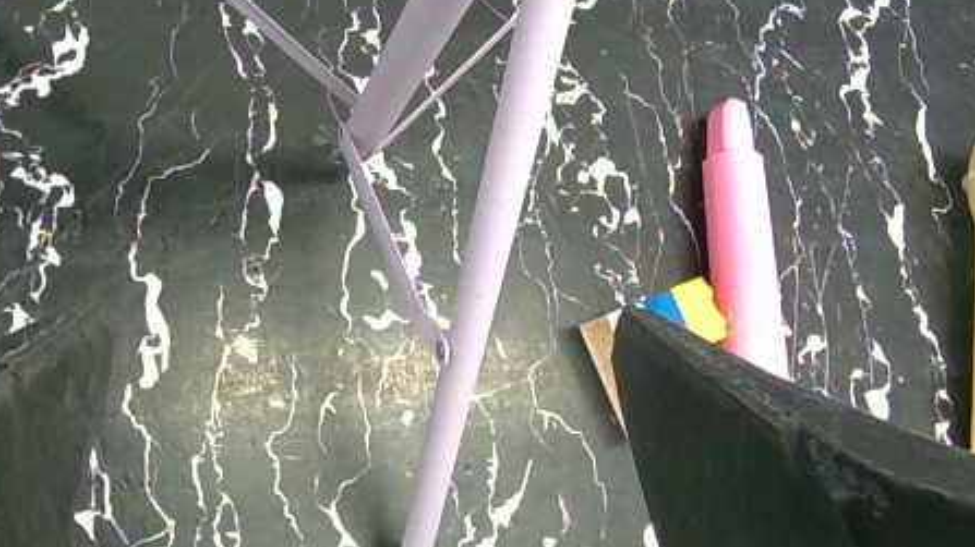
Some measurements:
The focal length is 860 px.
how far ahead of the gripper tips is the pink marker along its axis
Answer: Approximately 6.8 inches.
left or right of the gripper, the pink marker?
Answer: Pretty sure it's right.
